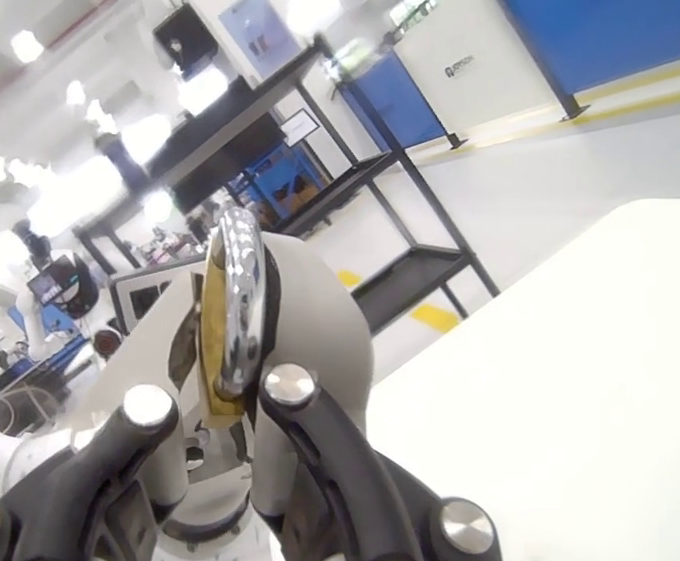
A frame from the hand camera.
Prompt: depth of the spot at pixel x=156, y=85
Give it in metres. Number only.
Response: 5.268

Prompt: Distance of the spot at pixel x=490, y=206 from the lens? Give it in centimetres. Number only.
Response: 296.3

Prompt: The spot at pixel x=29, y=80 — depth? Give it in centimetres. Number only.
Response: 470.3

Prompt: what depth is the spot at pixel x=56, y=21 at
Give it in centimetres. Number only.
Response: 445.6

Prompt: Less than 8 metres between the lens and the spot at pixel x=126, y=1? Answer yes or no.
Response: Yes.

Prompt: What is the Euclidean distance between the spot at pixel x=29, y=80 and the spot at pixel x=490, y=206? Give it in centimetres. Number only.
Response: 491.9

